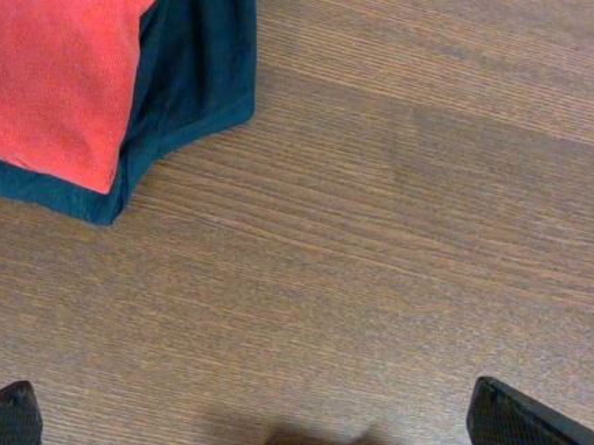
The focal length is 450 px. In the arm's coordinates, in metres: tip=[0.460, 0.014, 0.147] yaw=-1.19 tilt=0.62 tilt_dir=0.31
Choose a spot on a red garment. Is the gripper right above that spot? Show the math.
Red garment: pixel (3, 73)
Spot straight below the gripper: (241, 350)
Error right in the picture ≈ -0.090 m
Error up in the picture ≈ 0.106 m
Picture right, in the arm's axes = (cos(yaw), sin(yaw)) = (cos(-1.19), sin(-1.19)) = (0.372, -0.928)
Picture up, in the arm's axes = (-sin(yaw), cos(yaw)) = (0.928, 0.372)
Move = error right × picture right + error up × picture up = -0.090 × (0.372, -0.928) + 0.106 × (0.928, 0.372) = (0.065, 0.123) m
Target = tip + move = (0.460, 0.014) + (0.065, 0.123) = (0.525, 0.137) m
Distance to move = √(0.065² + 0.123²) = 0.139 m
Lined up (within 0.02 m)? 0.139 ≥ 0.02, so no
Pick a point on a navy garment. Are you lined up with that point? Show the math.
Navy garment: pixel (197, 62)
Spot straight below the gripper: (241, 350)
Error right in the picture ≈ -0.028 m
Error up in the picture ≈ 0.162 m
Picture right, in the arm's axes = (cos(yaw), sin(yaw)) = (cos(-1.19), sin(-1.19)) = (0.372, -0.928)
Picture up, in the arm's axes = (-sin(yaw), cos(yaw)) = (0.928, 0.372)
Move = error right × picture right + error up × picture up = -0.028 × (0.372, -0.928) + 0.162 × (0.928, 0.372) = (0.140, 0.086) m
Target = tip + move = (0.460, 0.014) + (0.140, 0.086) = (0.600, 0.100) m
Distance to move = √(0.140² + 0.086²) = 0.164 m
Lined up (within 0.02 m)? 0.164 ≥ 0.02, so no
